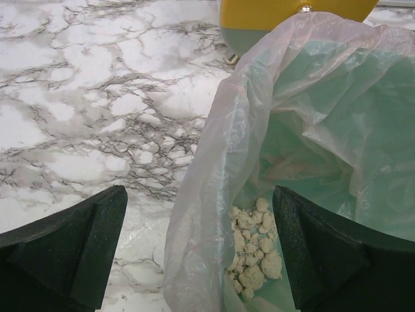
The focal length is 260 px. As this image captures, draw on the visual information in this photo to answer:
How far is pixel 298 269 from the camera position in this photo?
108 mm

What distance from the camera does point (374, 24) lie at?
0.575 metres

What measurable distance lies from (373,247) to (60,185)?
398 millimetres

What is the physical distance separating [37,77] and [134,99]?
6.36 inches

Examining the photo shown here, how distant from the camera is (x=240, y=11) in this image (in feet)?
1.181

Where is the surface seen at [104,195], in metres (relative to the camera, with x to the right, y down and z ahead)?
(-0.049, 0.019, 0.124)

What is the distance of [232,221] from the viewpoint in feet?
1.175

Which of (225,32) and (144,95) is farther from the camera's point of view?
(144,95)

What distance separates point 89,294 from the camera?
10.4 centimetres

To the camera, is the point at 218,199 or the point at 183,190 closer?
the point at 218,199

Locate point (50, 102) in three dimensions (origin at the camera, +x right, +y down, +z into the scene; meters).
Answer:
(-0.249, -0.084, 0.416)

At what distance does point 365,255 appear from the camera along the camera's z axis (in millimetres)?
61

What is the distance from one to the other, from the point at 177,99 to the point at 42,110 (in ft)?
0.699

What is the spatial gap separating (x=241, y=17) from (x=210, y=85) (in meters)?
0.126

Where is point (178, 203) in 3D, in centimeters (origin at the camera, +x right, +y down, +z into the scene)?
(-1.7, 2.8, 15.5)

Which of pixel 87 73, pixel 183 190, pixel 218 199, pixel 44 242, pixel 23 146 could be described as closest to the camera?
pixel 44 242

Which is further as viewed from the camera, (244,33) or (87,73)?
(87,73)

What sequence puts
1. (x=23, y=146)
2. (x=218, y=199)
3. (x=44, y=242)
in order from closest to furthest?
(x=44, y=242)
(x=218, y=199)
(x=23, y=146)

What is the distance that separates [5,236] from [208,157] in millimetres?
92

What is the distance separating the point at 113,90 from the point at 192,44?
0.565ft

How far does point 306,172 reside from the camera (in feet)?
1.097

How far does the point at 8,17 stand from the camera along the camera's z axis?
466 millimetres

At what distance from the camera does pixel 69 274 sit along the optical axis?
0.090m
